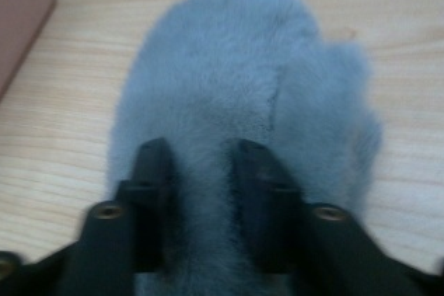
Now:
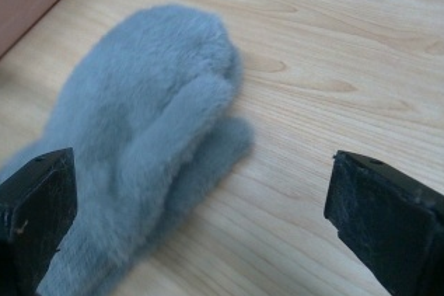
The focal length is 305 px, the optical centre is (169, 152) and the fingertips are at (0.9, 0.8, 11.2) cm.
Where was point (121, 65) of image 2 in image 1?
[201, 77]
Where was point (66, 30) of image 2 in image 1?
[57, 72]
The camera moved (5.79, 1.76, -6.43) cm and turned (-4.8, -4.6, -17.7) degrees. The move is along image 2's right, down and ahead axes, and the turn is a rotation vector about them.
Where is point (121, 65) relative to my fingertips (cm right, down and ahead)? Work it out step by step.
Same point in image 1: (201, 77)
Lens distortion: small
Corrected for the turn = (201, 77) rotated by (4.8, 4.6, 17.7) degrees = (253, 66)
Shift in x = 253 - 121 = 132 px
Pixels from centre = 253 - 169 = 84 px
Depth = (focal length * move right - pixels from centre * move ahead) / shift = (305 * 5.79 - 84 * (-6.43)) / 132 = (1765.95 - (-540.12)) / 132 = 2306.07 / 132 = 17.5 cm
Right of the camera = (x - centre x) * depth / focal length = (121 - 169) * 17.5 / 305 = -2.8 cm
Down from the camera = (y - centre y) * depth / focal length = (65 - 152) * 17.5 / 305 = -5.0 cm
Offset = (right, down, depth) - fingertips = (-2.8, -5.0, 17.5) - (0.9, 0.8, 11.2) = (-3.7, -5.8, 6.3) cm
Would the fingertips close on that exact spot? no
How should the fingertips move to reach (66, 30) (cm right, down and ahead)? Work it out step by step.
Same point in image 1: (57, 72)
Lens distortion: small
Corrected for the turn = (57, 72) rotated by (4.8, 4.6, 17.7) degrees = (114, 19)
Shift in x = 114 - 66 = 48 px
Pixels from centre = 114 - 169 = -55 px
Depth = (focal length * move right - pixels from centre * move ahead) / shift = (305 * 5.79 - (-55) * (-6.43)) / 48 = (1765.95 - 353.65) / 48 = 1412.3 / 48 = 29.4 cm
Right of the camera = (x - centre x) * depth / focal length = (66 - 169) * 29.4 / 305 = -9.9 cm
Down from the camera = (y - centre y) * depth / focal length = (30 - 152) * 29.4 / 305 = -11.8 cm
Offset = (right, down, depth) - fingertips = (-9.9, -11.8, 29.4) - (0.9, 0.8, 11.2) = (-10.8, -12.6, 18.2) cm
Would the fingertips close on that exact spot? no
